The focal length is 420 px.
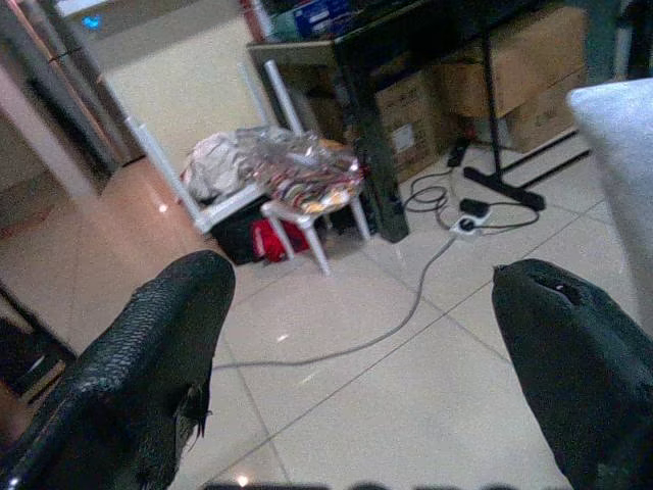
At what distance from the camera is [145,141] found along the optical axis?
1.395 m

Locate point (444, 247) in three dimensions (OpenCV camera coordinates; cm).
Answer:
(36.4, 1.5, 135.7)

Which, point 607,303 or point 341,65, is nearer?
point 607,303

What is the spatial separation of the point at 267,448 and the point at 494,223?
3.141 feet

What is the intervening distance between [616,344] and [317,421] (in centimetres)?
105.7

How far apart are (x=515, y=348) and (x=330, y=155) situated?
118.6 cm

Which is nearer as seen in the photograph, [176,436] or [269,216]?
[176,436]

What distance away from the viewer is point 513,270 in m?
0.096

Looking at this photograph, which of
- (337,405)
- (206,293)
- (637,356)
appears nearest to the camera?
(637,356)

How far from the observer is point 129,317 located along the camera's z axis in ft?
0.231

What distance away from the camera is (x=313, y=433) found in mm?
1010

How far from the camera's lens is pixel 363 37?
1.116 m

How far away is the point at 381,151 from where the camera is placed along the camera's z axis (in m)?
1.306

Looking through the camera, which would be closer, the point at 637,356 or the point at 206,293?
the point at 637,356

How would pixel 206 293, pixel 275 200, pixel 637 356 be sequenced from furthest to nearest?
pixel 275 200 → pixel 206 293 → pixel 637 356

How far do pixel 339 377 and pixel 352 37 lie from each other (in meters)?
0.898

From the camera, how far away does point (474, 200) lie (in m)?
1.369

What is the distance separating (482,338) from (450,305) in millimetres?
139

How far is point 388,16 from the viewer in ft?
3.701

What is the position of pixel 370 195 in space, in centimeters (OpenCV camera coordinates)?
(12.9, -15.8, 139.6)

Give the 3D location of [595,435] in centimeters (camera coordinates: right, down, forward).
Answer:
(4.3, 3.1, 6.8)

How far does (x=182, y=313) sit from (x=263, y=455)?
42.19 inches

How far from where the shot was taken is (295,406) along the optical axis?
1080mm
